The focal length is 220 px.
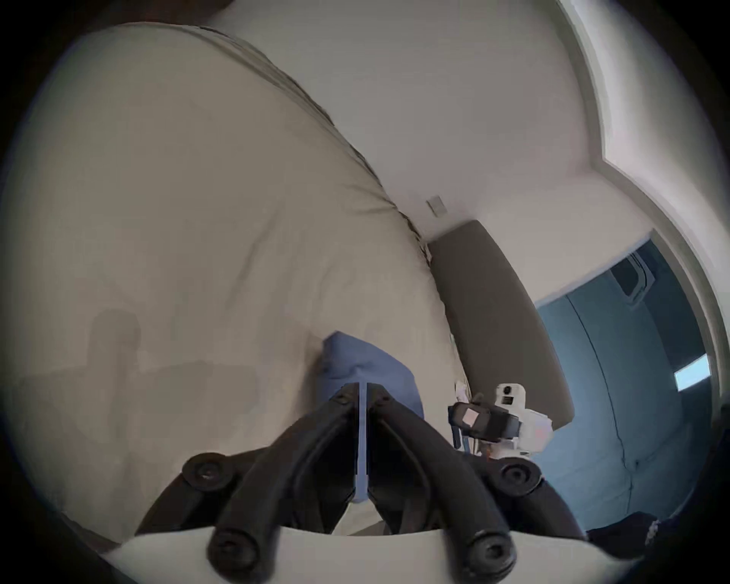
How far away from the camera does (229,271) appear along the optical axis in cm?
19.1

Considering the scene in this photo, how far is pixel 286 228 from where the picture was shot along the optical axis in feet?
0.99

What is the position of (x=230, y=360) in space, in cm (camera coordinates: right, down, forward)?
(-11.6, 5.8, 15.6)

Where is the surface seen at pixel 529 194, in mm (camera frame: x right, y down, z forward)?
(1324, -799, 1298)

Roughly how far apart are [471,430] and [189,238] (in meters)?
0.40

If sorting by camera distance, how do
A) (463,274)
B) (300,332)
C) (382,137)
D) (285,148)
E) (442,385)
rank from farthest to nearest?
(463,274) → (382,137) → (442,385) → (285,148) → (300,332)

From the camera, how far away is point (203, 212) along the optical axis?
0.593ft

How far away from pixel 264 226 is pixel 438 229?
5.213 feet

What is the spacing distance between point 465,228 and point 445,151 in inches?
24.50

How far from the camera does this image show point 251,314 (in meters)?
0.20

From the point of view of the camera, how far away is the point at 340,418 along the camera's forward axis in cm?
7.8

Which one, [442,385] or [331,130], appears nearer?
[442,385]

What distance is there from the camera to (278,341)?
212 mm

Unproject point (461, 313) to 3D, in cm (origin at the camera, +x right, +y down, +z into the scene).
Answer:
(56.9, 12.1, 120.2)

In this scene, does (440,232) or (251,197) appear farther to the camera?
(440,232)

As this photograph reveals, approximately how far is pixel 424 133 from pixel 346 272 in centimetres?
118.6

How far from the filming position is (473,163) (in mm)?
1176

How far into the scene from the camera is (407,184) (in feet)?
4.32

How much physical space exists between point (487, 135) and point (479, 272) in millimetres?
929

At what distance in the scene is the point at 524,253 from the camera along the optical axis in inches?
46.45

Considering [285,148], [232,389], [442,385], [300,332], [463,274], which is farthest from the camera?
[463,274]

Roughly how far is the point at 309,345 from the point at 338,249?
22.7cm

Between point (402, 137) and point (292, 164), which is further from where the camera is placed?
point (402, 137)
